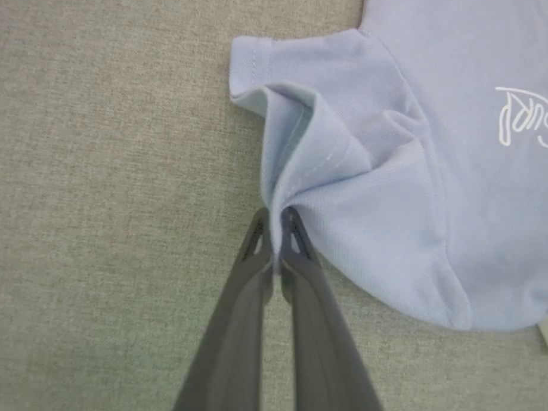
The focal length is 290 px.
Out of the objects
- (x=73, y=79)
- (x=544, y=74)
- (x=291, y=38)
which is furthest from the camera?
(x=544, y=74)

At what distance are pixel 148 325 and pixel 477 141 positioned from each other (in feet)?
0.61

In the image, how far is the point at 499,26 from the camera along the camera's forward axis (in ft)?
0.56

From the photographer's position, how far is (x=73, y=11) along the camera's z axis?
0.13 m

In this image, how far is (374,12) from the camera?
0.16 m

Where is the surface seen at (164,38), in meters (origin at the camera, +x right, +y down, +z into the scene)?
(-0.054, -0.082, 0.137)

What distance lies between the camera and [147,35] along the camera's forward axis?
13.6 centimetres

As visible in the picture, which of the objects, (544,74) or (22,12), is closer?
(22,12)

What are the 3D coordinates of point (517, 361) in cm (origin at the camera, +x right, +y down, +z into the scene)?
(12.3, 7.9, 14.8)

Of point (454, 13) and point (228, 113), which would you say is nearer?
point (228, 113)

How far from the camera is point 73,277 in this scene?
116mm

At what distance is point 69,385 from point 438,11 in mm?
261

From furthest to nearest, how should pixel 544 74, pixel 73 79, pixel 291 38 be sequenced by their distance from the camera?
pixel 544 74, pixel 291 38, pixel 73 79

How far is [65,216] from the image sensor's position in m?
0.12

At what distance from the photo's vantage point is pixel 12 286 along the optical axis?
11.2 cm

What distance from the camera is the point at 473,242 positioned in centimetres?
15.1

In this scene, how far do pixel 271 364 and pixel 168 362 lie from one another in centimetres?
4.3

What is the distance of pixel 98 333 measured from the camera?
115mm

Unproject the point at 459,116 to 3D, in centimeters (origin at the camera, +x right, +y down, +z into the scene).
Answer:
(10.0, -4.8, 15.7)

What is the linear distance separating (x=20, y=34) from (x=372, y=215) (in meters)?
0.18

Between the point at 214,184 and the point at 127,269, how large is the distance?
0.167ft

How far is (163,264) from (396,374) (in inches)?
4.57

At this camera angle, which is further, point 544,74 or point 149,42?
point 544,74
